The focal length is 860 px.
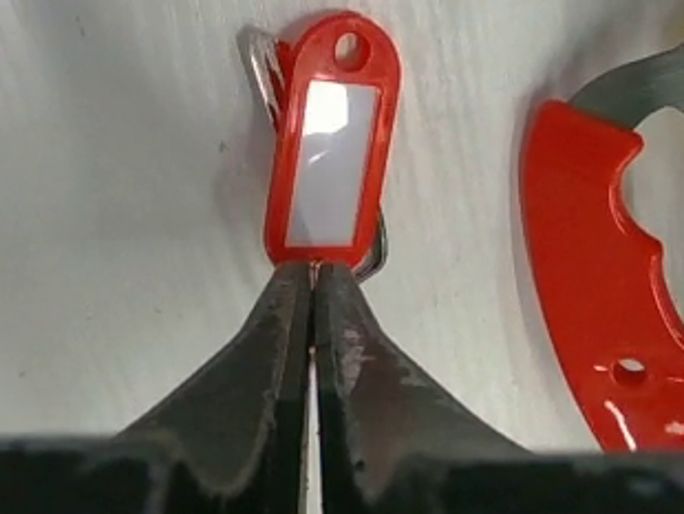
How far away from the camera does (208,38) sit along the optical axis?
141 millimetres

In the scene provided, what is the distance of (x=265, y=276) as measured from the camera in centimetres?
16.7

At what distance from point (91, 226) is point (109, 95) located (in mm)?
25

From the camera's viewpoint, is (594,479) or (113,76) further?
(113,76)

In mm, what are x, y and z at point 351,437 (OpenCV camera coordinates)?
(1, 16, 78)

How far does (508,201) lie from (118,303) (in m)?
0.079

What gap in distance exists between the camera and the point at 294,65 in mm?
142

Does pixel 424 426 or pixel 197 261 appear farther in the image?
pixel 197 261

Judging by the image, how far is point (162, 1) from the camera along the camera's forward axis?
5.36 inches

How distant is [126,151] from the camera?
14.7 centimetres

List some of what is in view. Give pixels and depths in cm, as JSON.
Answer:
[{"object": "red plastic tag", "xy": [332, 157], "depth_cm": 15.2}]

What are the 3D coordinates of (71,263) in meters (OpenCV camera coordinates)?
(-0.049, 0.001, 0.155)

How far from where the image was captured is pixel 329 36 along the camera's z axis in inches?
5.58

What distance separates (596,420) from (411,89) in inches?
3.24

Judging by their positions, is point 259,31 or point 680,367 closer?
point 259,31

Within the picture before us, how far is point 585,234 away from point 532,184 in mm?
14

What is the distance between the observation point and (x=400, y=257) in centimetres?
17.3

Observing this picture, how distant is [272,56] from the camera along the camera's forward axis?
5.71 inches
